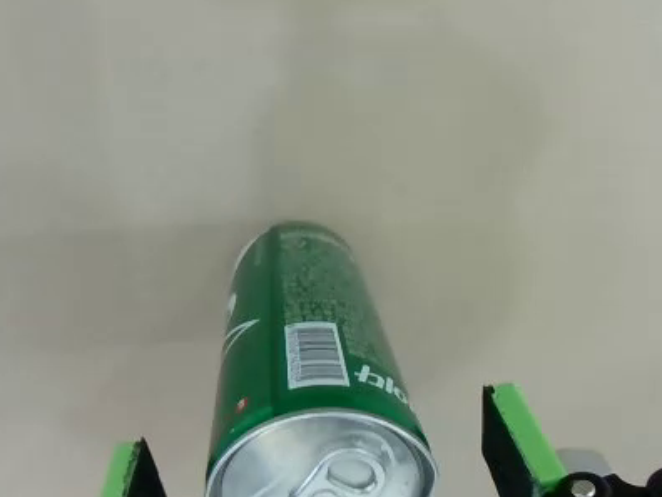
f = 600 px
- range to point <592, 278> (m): 0.272
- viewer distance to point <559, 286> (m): 0.271
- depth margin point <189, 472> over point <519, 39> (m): 0.054
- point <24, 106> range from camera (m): 0.217
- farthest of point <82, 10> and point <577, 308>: point <577, 308>
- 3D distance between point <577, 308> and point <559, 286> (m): 0.017
